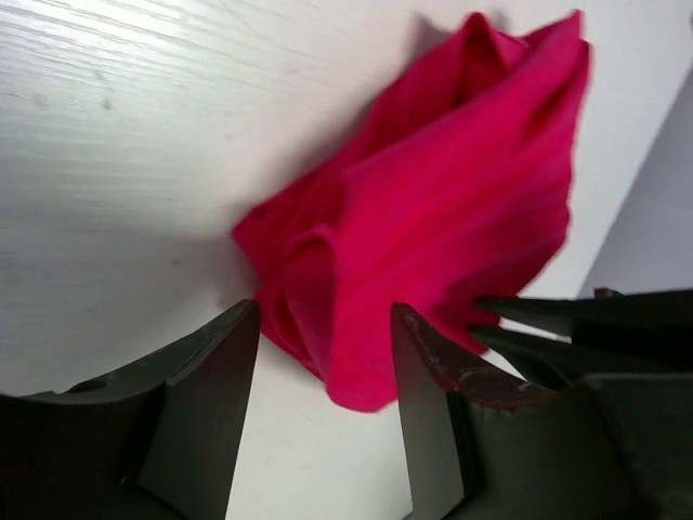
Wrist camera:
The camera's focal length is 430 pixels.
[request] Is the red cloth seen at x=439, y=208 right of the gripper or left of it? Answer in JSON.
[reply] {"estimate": "right"}
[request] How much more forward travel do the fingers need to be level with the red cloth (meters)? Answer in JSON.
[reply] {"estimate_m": 0.069}
